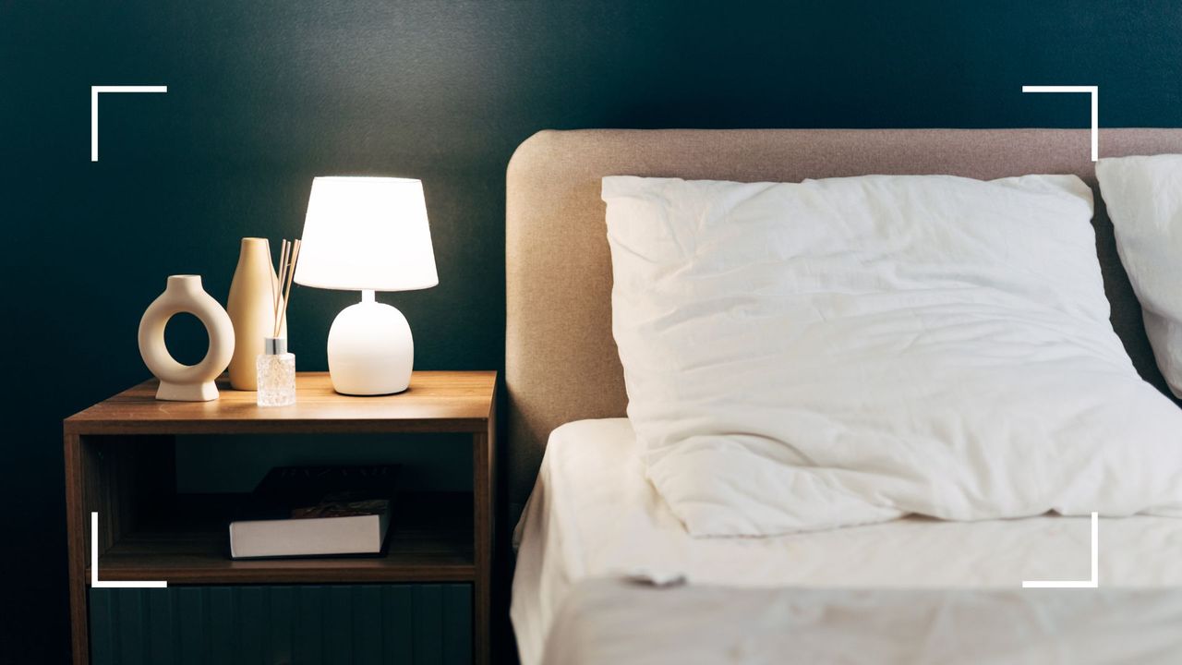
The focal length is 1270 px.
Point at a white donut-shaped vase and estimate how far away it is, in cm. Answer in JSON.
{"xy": [164, 361], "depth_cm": 151.5}
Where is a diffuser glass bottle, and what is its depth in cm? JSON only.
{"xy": [277, 344], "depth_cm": 150.5}
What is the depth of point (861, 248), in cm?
145.6
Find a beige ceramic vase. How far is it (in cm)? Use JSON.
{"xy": [252, 310], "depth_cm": 159.7}
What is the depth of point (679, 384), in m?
1.40
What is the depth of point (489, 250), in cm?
179.1
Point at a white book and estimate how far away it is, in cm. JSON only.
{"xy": [310, 535], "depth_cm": 146.5}
